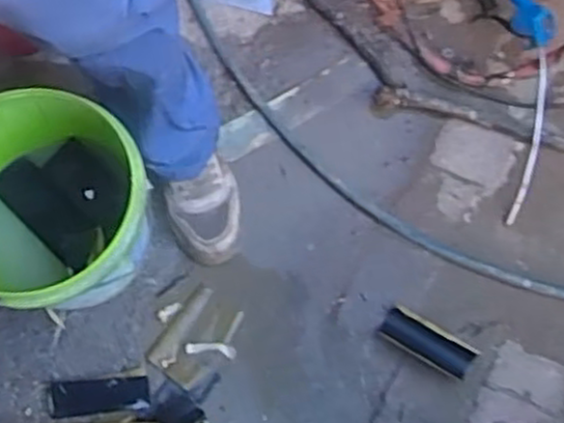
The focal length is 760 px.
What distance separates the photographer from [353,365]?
1.067m

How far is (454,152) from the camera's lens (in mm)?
1155

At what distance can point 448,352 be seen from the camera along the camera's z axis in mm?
1050

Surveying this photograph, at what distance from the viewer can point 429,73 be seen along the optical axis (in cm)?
119.5

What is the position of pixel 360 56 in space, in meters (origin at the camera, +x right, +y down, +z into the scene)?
(0.124, -0.244, 1.205)

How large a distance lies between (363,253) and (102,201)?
38.4cm

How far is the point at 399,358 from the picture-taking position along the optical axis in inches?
41.90

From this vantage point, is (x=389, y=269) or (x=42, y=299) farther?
(x=389, y=269)

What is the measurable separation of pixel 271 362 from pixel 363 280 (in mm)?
178

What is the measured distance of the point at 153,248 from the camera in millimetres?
1117

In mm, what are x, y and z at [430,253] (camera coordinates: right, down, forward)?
(217, 62, 1118)

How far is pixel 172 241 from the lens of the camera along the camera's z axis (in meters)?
1.122

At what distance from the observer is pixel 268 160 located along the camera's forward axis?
116.2 centimetres

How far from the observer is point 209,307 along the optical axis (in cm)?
109.7

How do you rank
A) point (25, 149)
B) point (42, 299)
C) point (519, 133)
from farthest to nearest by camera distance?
point (519, 133) → point (25, 149) → point (42, 299)

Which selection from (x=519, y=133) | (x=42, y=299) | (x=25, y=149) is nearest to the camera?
(x=42, y=299)

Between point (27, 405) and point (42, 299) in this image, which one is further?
point (27, 405)

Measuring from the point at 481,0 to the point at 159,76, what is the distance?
0.603 meters

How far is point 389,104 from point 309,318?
351 millimetres

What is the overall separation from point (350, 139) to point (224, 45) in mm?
252

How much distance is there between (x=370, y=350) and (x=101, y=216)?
41.5 cm

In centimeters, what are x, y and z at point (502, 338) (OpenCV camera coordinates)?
(31.0, 17.9, 107.3)
